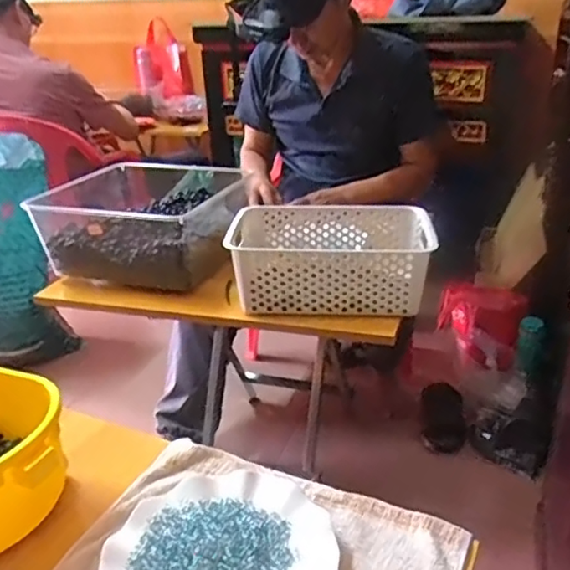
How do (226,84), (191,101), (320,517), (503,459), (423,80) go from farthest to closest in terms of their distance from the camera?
(191,101)
(226,84)
(423,80)
(503,459)
(320,517)

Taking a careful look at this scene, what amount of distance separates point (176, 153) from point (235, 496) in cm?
252.4

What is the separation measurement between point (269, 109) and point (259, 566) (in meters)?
1.190

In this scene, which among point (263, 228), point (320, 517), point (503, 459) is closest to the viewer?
point (320, 517)

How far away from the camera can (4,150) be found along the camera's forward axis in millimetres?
1783

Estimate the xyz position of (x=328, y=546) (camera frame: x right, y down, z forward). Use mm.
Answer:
(36, 215, 478)

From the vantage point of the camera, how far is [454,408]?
136.3 cm

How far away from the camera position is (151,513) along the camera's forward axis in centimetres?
51.4

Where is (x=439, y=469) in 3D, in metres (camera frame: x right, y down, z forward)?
(0.358, 0.425, 1.340)

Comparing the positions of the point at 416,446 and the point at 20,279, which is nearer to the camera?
the point at 416,446

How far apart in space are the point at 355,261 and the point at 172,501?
0.436 metres

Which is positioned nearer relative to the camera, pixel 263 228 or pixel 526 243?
pixel 263 228

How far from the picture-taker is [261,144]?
154.5 centimetres

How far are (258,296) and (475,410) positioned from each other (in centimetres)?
72.6

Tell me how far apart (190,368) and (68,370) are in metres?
0.689

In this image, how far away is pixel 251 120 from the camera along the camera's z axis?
4.960 ft

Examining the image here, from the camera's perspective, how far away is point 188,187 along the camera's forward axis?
118.6 centimetres

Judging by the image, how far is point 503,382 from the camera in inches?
54.06

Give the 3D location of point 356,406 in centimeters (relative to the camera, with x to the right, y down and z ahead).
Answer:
(17.6, 29.9, 144.6)

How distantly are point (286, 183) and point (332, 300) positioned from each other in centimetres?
72.1

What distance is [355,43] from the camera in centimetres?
134.9

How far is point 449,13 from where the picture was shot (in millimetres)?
1756

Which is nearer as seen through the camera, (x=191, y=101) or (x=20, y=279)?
(x=20, y=279)
